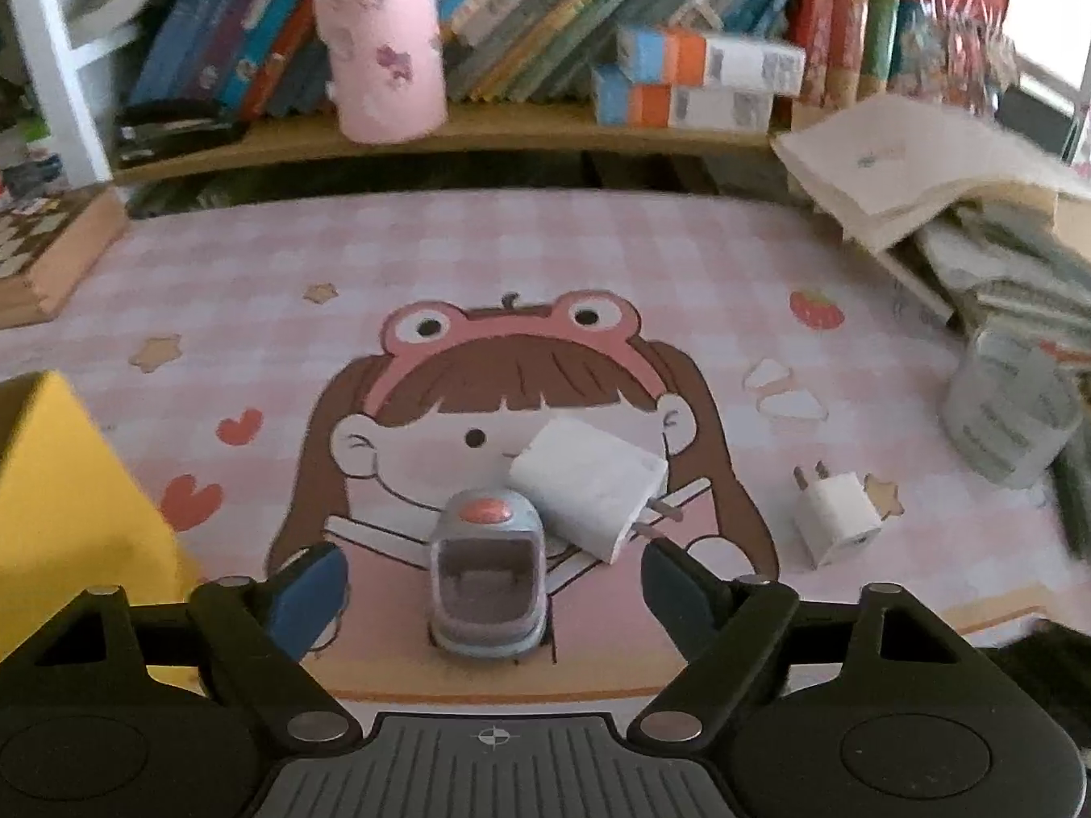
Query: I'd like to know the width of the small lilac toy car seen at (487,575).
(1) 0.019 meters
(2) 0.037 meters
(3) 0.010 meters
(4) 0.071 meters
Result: (2)
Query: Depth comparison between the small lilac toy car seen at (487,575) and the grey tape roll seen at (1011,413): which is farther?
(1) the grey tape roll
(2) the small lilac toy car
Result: (1)
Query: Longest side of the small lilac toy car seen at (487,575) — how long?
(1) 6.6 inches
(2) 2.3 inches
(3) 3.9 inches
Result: (2)
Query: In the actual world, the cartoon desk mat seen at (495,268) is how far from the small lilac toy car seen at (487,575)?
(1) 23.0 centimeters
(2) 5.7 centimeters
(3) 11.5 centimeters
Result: (1)
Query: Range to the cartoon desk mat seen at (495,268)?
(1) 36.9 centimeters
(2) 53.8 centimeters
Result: (1)
